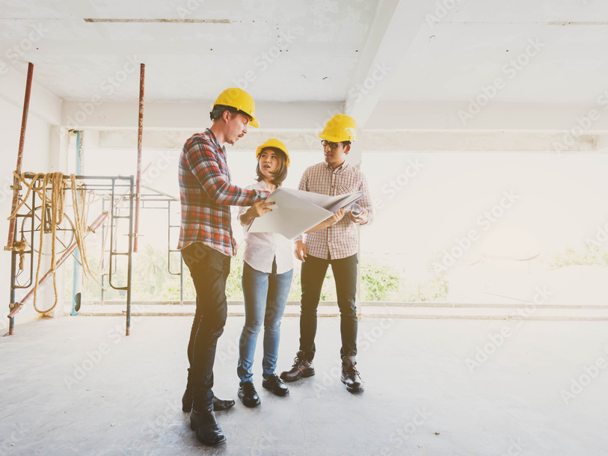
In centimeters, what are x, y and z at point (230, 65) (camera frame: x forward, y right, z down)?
(373, -80, -177)

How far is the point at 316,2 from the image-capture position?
2.73m

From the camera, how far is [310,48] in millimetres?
3419

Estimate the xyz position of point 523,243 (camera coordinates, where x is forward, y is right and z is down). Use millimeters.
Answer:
(11303, 7053, 492)

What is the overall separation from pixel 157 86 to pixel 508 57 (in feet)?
12.9

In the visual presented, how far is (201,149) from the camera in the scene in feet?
4.84

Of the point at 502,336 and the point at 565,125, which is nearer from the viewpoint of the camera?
the point at 502,336

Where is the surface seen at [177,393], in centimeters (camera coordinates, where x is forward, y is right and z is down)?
(205, -75, 99)

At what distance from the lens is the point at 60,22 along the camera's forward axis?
293 centimetres

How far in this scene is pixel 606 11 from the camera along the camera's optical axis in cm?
284

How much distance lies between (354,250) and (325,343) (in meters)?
1.36

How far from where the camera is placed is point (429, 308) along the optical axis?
587cm

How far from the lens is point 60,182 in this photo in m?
3.29

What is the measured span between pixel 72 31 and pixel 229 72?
4.87 feet

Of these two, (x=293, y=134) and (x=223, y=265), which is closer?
(x=223, y=265)

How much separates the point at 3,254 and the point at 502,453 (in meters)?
4.67

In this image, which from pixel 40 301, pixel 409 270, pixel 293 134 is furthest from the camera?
pixel 409 270

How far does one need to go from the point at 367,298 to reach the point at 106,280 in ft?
22.0

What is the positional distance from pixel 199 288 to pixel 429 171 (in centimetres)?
851

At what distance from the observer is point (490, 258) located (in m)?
11.2

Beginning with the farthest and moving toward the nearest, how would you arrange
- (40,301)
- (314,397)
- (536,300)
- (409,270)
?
1. (409,270)
2. (536,300)
3. (40,301)
4. (314,397)

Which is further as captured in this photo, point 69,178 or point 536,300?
point 536,300

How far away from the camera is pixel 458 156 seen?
6407mm
